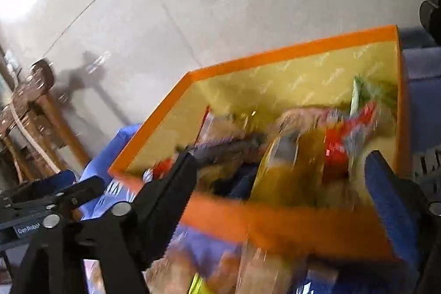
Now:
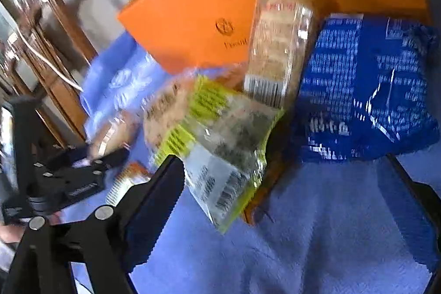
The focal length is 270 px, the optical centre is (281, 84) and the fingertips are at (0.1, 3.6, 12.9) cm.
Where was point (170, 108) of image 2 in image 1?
[168, 281]
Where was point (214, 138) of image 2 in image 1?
out of view
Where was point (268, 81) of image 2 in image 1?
out of view
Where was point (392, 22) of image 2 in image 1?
out of view
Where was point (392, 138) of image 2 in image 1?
out of view
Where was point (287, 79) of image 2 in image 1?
out of view
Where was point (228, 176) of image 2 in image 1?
out of view
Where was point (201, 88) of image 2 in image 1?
out of view
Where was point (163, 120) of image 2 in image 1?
[163, 291]
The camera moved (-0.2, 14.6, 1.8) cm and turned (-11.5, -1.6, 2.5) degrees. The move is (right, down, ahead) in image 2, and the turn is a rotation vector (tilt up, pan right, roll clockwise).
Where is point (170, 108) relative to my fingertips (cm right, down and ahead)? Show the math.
In image 1: (168, 281)
Lens distortion: too large to triangulate
Depth by eye ≈ 24.2 cm
Right of the camera ≈ -10.6 cm
Down from the camera ≈ 2.3 cm
From the fingertips = (right, down, depth) − fingertips = (-10.6, 2.3, 24.2) − (0.1, 3.6, 12.9) = (-10.7, -1.3, 11.3) cm
Is that point where the fingertips would close? no
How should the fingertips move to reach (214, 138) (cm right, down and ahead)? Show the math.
In image 1: out of view, so can't triangulate
Depth by eye ≈ 14.5 cm
Right of the camera ≈ -3.8 cm
Down from the camera ≈ 3.1 cm
From the fingertips = (right, down, depth) − fingertips = (-3.8, 3.1, 14.5) − (0.1, 3.6, 12.9) = (-3.9, -0.5, 1.6) cm
Is that point where the fingertips would close? no
